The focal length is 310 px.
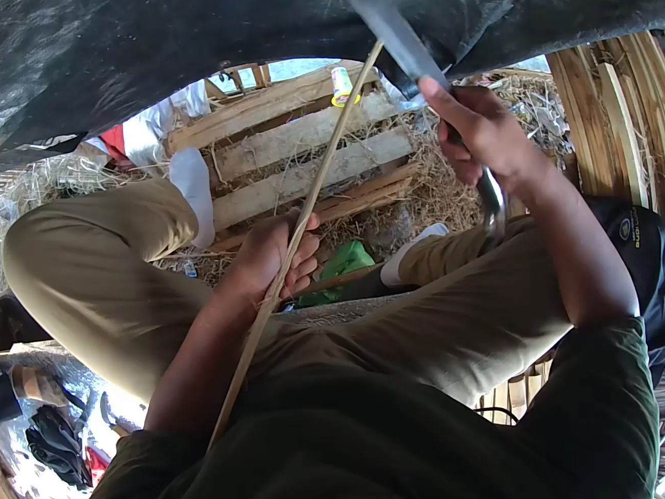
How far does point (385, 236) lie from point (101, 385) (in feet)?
3.300

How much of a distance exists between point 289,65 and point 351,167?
771 mm

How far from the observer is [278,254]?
0.308m

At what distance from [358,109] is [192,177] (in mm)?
471

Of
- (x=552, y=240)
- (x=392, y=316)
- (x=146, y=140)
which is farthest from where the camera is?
(x=146, y=140)

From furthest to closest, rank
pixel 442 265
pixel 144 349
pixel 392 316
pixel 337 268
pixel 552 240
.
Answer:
1. pixel 337 268
2. pixel 442 265
3. pixel 392 316
4. pixel 144 349
5. pixel 552 240

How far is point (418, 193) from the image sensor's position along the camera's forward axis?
3.752 ft

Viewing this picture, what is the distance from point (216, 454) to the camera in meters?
0.223

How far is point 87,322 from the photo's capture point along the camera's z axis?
0.268 metres

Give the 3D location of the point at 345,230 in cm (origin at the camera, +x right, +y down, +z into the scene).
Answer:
(4.6, -6.7, 109.5)

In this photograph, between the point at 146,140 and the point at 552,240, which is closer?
the point at 552,240

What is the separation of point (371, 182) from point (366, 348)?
53.1cm

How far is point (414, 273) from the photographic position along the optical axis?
66.3cm

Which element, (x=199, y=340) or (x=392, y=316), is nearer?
(x=199, y=340)

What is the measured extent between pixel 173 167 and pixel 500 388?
932 millimetres

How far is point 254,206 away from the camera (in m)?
0.769

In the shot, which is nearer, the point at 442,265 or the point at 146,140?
the point at 442,265

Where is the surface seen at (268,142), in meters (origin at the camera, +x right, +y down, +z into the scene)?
(-0.167, -0.281, 0.773)

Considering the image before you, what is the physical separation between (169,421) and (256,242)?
229 millimetres

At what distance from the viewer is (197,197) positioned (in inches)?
26.80

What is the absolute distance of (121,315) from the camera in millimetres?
291

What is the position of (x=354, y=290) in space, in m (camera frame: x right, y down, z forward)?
(0.070, 0.128, 0.975)

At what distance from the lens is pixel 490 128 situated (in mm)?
227
